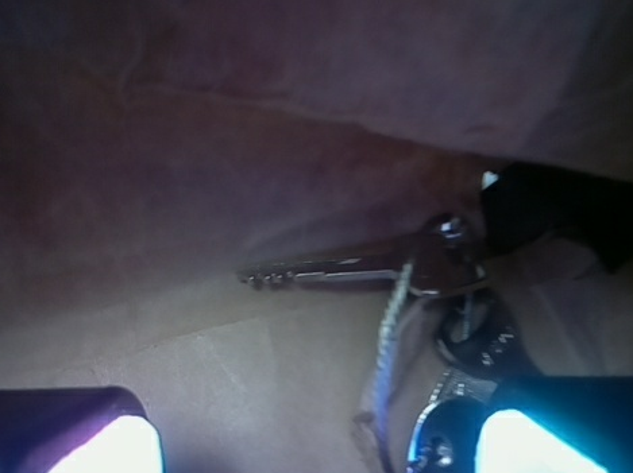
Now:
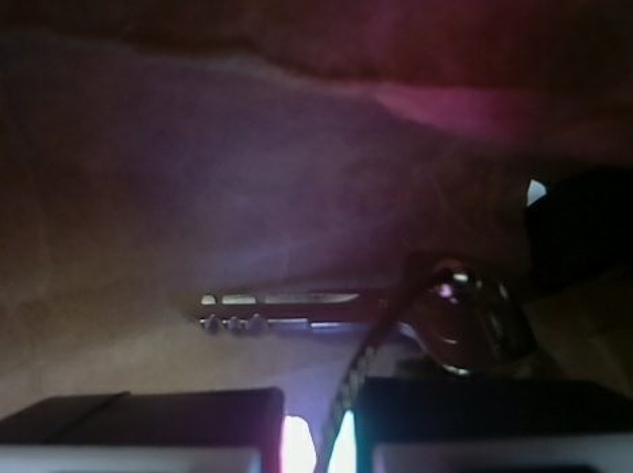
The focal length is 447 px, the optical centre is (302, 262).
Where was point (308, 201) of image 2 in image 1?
[320, 187]
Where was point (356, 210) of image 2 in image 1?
[355, 194]
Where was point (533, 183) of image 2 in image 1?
[487, 173]
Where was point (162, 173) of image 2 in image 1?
[221, 167]
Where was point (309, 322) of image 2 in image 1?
[326, 273]
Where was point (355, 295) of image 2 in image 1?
[359, 259]
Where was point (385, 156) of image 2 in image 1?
[375, 155]
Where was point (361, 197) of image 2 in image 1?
[358, 184]
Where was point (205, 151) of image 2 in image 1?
[250, 153]
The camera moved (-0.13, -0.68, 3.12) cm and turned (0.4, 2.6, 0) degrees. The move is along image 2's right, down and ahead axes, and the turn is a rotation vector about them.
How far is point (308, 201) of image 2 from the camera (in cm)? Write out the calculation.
In image 1: (320, 187)
Lens distortion: small
With the camera's turn undone = (320, 187) rotated by (-0.4, -2.6, 0) degrees = (300, 190)
Parallax in y = 190 - 201 = -11 px
Pixels from centre = 190 - 262 = -72 px
Depth = (focal length × move down - pixels from centre × move ahead) / parallax = (447 × (-0.68) - (-72) × 3.12) / (-11) = (-303.96 - (-224.64)) / (-11) = -79.32 / (-11) = 7.2 cm
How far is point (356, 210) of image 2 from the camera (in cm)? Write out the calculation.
In image 1: (355, 194)
Lens distortion: small
With the camera's turn undone = (355, 194) rotated by (-0.4, -2.6, 0) degrees = (334, 197)
Parallax in x = 334 - 356 = -22 px
Pixels from centre = 334 - 302 = 32 px
Depth = (focal length × move right - pixels from centre × move ahead) / parallax = (447 × (-0.13) - 32 × 3.12) / (-22) = (-58.11 - 99.84) / (-22) = -157.95 / (-22) = 7.2 cm
